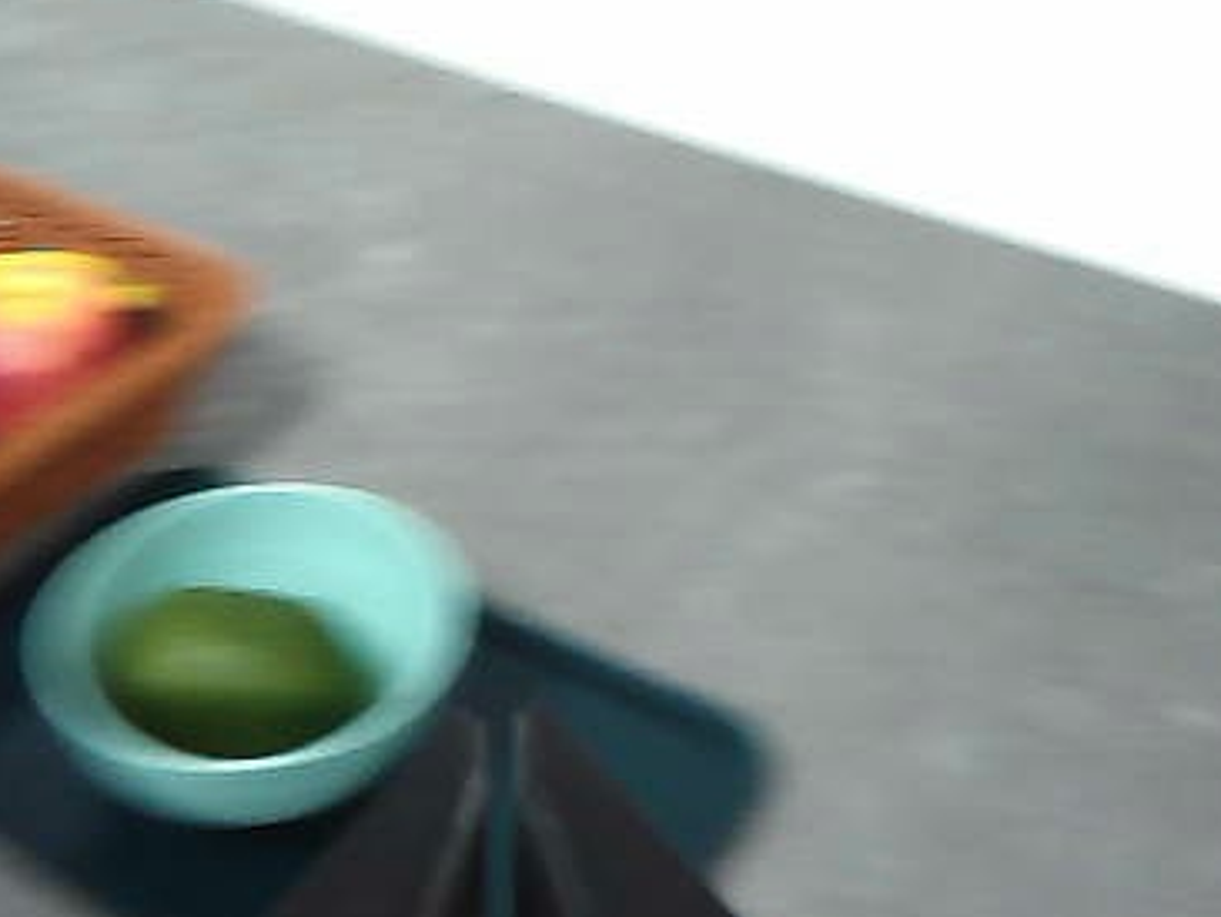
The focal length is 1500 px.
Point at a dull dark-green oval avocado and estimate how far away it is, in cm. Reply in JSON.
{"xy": [222, 667], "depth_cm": 44.1}
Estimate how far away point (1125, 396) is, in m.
0.654
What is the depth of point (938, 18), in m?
0.730
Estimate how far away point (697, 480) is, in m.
0.600
